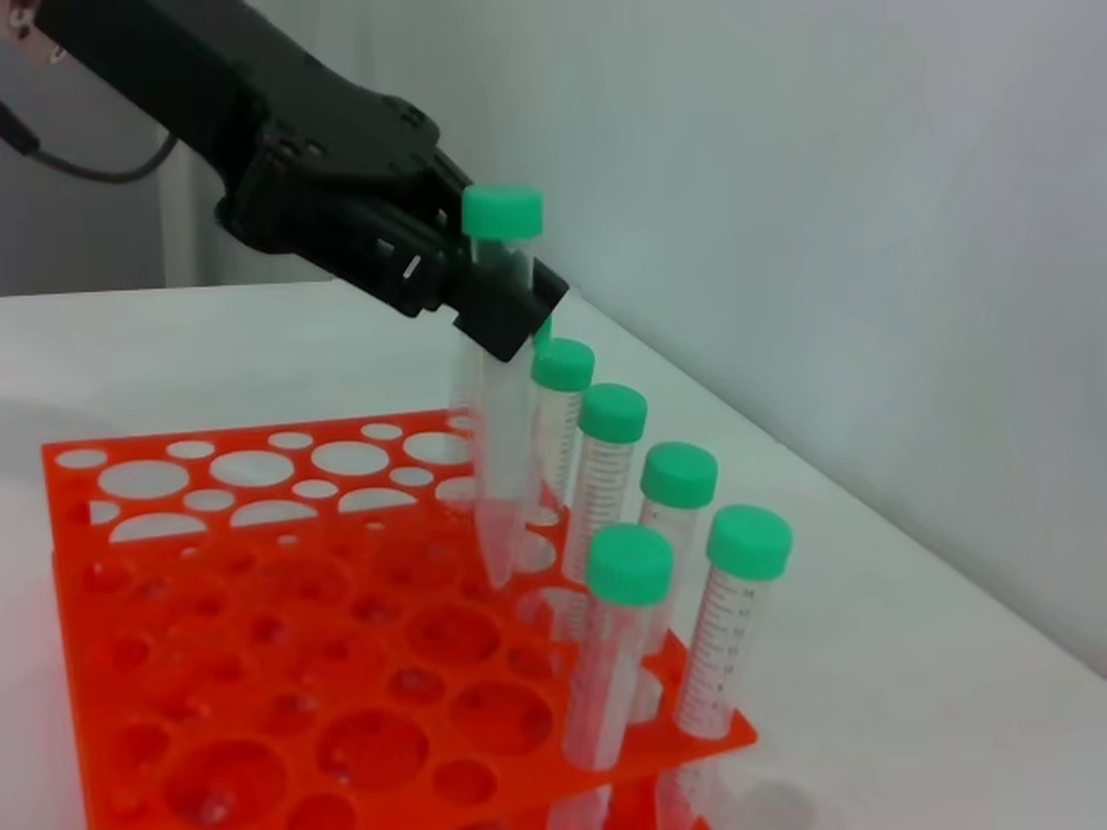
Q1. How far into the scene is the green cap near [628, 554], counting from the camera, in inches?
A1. 9.3 inches

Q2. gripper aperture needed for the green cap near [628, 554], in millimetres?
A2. 19 millimetres

